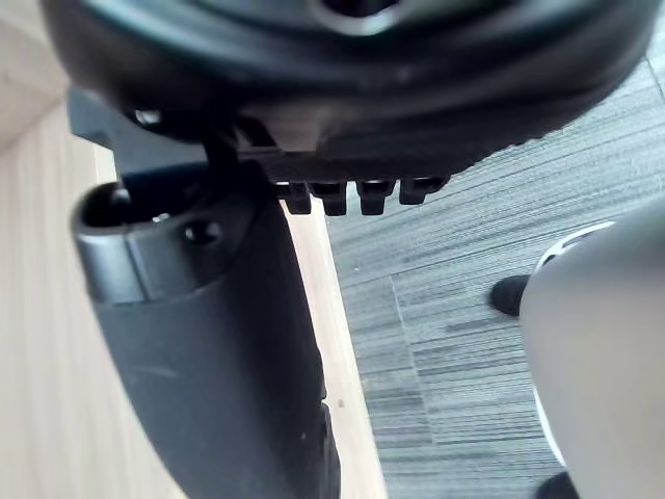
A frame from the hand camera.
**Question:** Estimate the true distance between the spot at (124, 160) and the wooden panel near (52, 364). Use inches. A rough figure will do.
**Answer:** 13 inches

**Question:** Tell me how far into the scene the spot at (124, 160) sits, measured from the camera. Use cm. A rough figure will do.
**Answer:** 5 centimetres

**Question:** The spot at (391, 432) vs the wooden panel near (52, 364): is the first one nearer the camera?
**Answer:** No

